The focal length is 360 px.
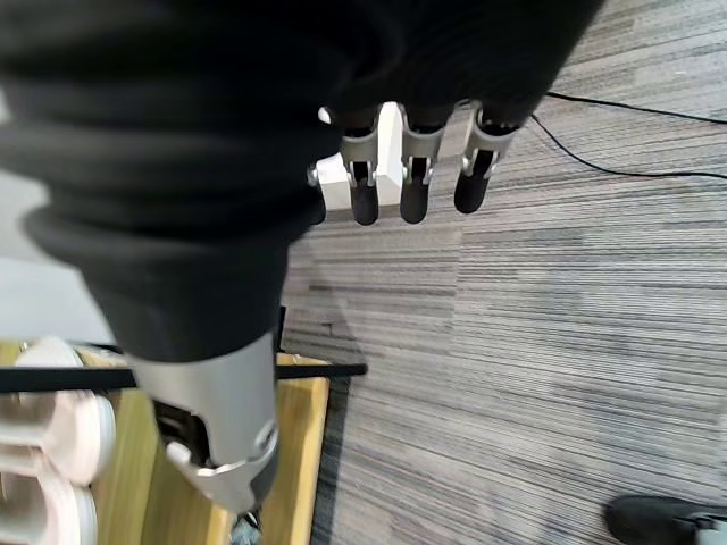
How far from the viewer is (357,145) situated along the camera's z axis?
0.13 meters

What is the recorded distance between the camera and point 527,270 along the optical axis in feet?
1.96

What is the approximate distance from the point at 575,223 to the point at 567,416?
0.30 m

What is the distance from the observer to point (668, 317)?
1.610 feet

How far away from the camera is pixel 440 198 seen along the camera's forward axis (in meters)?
0.70

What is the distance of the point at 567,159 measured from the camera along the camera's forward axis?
587mm

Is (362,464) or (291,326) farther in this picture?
(291,326)

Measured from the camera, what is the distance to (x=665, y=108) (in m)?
0.52

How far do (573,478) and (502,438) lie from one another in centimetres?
10.2

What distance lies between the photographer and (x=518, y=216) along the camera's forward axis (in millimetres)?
617

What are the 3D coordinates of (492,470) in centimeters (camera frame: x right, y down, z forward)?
(23.5, 28.9, 57.9)

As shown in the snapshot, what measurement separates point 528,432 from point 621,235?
32.8 centimetres

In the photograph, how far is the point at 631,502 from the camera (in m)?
0.47

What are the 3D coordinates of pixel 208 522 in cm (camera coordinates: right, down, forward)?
(-19.3, 32.5, 50.4)

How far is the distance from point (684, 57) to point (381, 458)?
0.81 m

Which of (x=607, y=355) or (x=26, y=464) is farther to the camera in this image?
(x=607, y=355)

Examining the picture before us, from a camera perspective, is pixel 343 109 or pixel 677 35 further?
pixel 677 35
